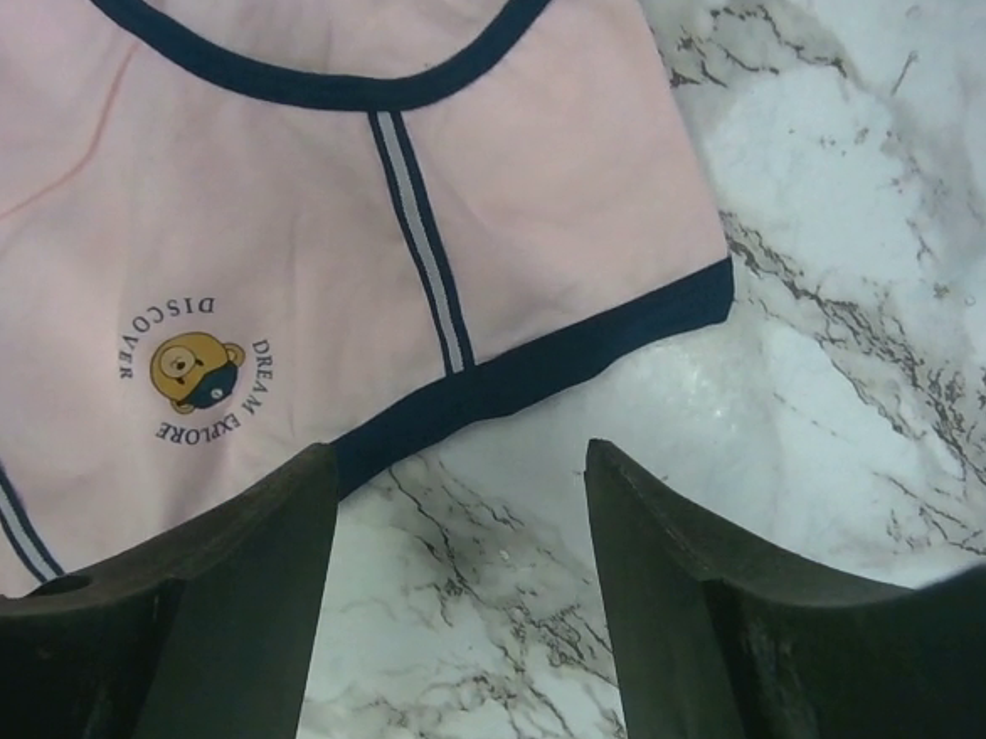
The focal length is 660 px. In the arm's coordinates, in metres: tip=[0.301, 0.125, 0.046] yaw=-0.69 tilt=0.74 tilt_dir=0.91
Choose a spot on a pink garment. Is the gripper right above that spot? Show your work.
Pink garment: pixel (229, 256)
Where the gripper would land: (466, 426)
Offset right in the image ≈ -0.063 m
Offset up in the image ≈ 0.047 m
Image right, in the arm's axes = (cos(yaw), sin(yaw)) = (cos(-0.69), sin(-0.69)) = (0.771, -0.637)
Image up, in the arm's axes = (-sin(yaw), cos(yaw)) = (0.637, 0.771)
Move = offset right × image right + offset up × image up = -0.063 × (0.771, -0.637) + 0.047 × (0.637, 0.771) = (-0.019, 0.076) m
Target = tip + move = (0.301, 0.125) + (-0.019, 0.076) = (0.282, 0.201) m
Length of the move = √((-0.019)² + 0.076²) = 0.078 m
Lined up (within 0.02 m)? 0.078 ≥ 0.02, so no
